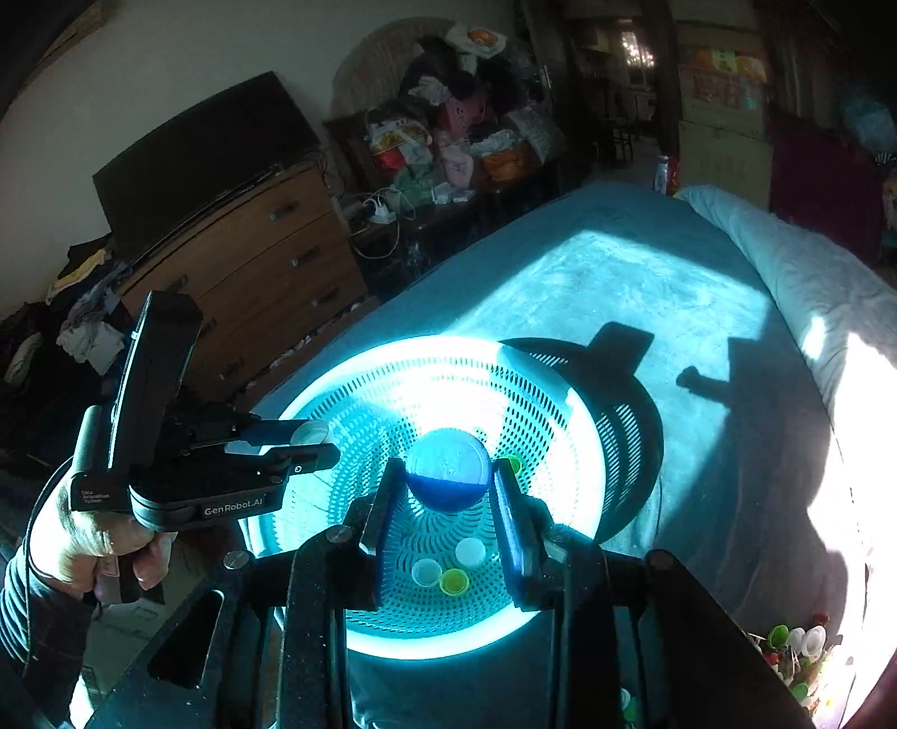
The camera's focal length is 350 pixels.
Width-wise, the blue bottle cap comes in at 3 cm.
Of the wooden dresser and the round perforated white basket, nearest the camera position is the round perforated white basket.
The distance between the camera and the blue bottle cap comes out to 11 cm.
